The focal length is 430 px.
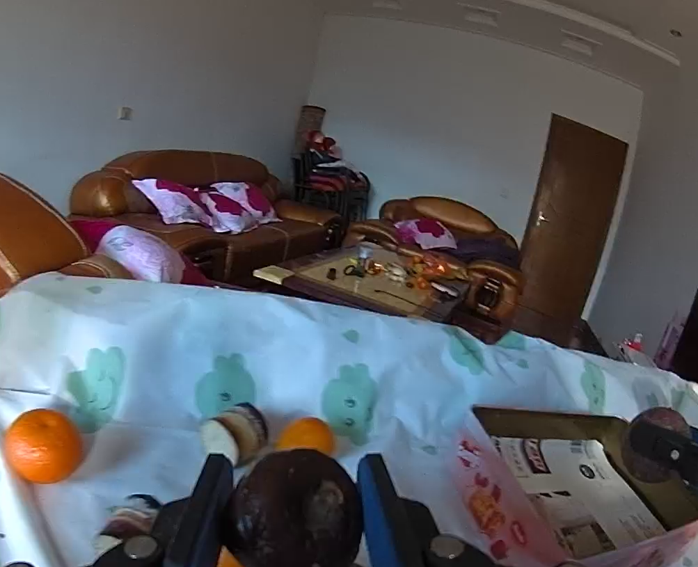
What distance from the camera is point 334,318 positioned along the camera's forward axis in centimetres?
34.5

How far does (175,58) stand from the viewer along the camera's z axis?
8.598 feet

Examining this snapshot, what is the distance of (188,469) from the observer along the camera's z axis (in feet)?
0.73

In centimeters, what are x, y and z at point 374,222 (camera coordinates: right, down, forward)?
(23.7, -55.1, 383.9)

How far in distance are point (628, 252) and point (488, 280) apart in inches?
64.36

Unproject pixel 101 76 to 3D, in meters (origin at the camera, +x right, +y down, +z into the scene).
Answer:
(-1.438, -1.369, 2.093)

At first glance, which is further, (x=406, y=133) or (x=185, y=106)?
(x=406, y=133)

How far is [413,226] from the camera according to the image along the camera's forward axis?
12.301ft

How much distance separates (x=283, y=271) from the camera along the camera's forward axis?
1828mm

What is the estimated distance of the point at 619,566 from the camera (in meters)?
0.17

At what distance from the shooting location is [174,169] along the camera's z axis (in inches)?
103.69

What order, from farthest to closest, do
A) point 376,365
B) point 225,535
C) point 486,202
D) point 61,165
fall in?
point 486,202 > point 61,165 > point 376,365 > point 225,535

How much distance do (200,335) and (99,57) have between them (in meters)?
2.64

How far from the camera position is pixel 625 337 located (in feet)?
10.28

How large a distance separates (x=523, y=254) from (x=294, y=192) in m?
2.47

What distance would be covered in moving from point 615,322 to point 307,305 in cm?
398.1

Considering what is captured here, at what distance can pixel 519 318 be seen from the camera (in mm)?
3816

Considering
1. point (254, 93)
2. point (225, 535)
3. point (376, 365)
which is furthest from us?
point (254, 93)

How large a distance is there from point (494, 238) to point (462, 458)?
3818 mm

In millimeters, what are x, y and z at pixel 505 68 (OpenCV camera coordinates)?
(1705, -2341, 3929)

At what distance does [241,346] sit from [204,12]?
3.40 m

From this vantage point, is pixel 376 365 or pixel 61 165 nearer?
pixel 376 365

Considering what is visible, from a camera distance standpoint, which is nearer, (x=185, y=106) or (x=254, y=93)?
(x=185, y=106)
